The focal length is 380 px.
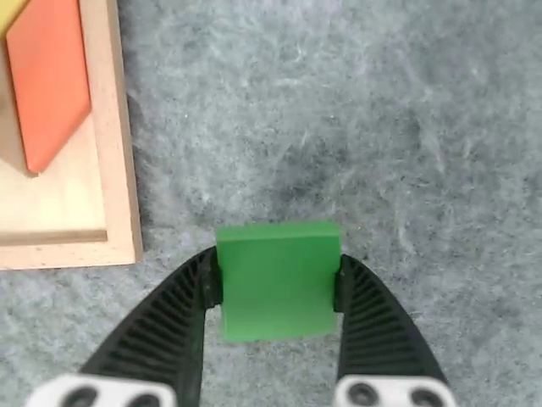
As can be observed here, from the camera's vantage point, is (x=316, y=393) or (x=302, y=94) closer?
(x=302, y=94)

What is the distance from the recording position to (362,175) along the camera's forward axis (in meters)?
0.155

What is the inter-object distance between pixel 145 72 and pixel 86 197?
5.4cm

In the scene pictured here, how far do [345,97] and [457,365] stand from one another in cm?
12.6

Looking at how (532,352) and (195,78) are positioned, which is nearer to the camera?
(195,78)

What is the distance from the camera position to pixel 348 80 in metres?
0.148

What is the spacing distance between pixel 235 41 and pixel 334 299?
101 millimetres

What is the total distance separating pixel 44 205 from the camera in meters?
0.155

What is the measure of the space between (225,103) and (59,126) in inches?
2.43

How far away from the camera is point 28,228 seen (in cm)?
15.6

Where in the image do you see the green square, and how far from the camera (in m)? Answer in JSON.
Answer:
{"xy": [275, 284], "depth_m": 0.126}

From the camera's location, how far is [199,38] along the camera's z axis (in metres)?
0.146

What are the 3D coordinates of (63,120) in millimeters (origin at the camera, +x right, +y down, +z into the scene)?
(-75, -29, 142)

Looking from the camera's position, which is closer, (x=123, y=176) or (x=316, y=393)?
(x=123, y=176)

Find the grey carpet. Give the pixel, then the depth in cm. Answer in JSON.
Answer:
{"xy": [406, 127], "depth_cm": 15.1}

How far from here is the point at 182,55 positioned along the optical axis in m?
0.147

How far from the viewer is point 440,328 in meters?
0.166

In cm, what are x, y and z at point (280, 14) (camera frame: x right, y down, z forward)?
(0.5, -6.9, 14.4)

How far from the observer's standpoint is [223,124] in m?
0.151
